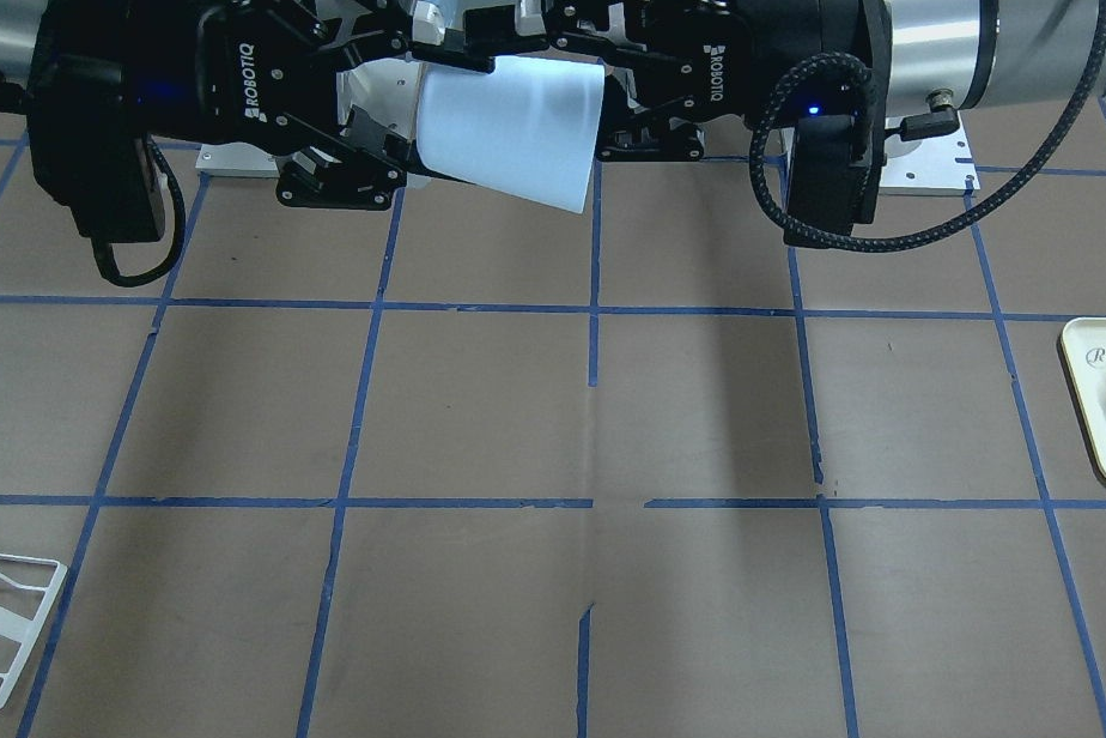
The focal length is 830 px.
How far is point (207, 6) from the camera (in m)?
0.367
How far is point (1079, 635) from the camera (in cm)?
80.5
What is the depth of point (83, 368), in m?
0.902
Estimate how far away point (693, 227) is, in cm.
103.8
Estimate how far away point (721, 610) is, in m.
0.801
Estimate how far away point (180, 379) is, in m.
0.902
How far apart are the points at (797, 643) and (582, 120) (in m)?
0.570
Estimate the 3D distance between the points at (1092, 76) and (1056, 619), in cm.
60.3
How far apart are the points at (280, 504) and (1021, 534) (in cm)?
75.4
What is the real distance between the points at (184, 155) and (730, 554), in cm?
84.2
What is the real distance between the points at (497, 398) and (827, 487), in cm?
36.6
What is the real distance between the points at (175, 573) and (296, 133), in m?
0.572
